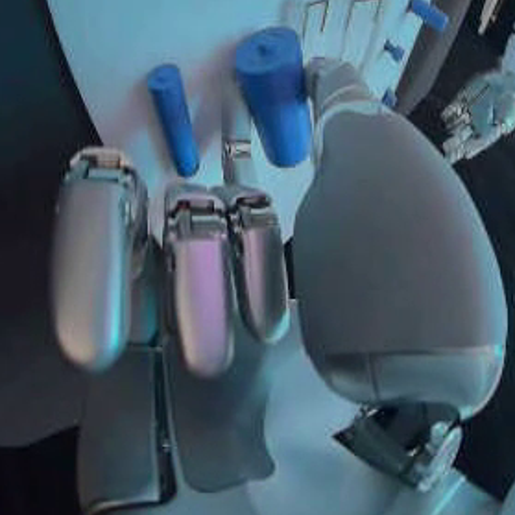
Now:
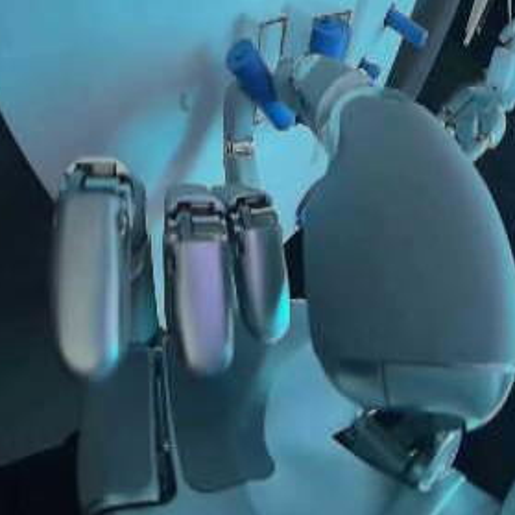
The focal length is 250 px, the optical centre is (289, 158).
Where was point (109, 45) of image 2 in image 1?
[175, 14]
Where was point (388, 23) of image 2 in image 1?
[411, 8]
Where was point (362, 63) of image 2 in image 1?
[387, 45]
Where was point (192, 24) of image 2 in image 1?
[247, 1]
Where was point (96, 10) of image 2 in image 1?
out of view
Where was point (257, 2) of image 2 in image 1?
out of view
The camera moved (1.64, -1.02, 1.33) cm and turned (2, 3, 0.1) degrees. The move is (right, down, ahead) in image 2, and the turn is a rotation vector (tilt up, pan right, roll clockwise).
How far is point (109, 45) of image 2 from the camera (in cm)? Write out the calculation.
Match in image 1: (175, 14)
Lens distortion: too large to triangulate
Depth by eye ≈ 7.7 cm
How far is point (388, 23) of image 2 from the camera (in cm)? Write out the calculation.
Match in image 1: (411, 8)
Lens distortion: too large to triangulate
Depth by eye ≈ 22.6 cm
